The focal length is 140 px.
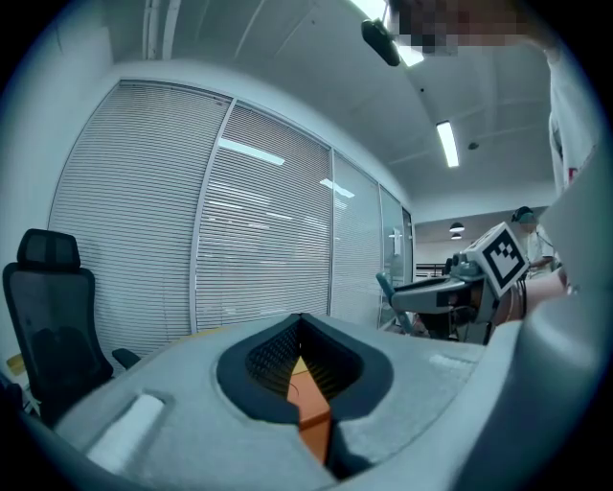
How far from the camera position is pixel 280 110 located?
111.8cm

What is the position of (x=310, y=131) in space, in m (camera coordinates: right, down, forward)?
(0.055, -1.163, 1.290)

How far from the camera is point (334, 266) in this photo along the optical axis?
4.535ft

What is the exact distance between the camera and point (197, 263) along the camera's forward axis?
720 millimetres

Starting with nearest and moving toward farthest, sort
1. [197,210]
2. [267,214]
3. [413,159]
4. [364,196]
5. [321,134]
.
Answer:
[197,210] < [267,214] < [321,134] < [364,196] < [413,159]

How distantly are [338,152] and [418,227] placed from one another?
3582 mm

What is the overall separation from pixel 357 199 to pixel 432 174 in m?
2.82

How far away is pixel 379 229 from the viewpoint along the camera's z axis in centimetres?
203.8

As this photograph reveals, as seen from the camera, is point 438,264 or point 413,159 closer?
point 413,159

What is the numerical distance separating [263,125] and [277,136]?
15.5cm

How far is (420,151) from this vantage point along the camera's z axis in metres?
2.21

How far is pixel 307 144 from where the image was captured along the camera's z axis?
1.29 m

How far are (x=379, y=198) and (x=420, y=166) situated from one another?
178.6 centimetres

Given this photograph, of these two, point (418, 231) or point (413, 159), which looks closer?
point (413, 159)

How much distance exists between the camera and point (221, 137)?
808 millimetres

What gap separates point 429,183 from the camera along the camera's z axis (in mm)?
2930

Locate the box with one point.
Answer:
[311, 411]

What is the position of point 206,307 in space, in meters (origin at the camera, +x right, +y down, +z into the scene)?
(-0.592, 0.384, 0.723)
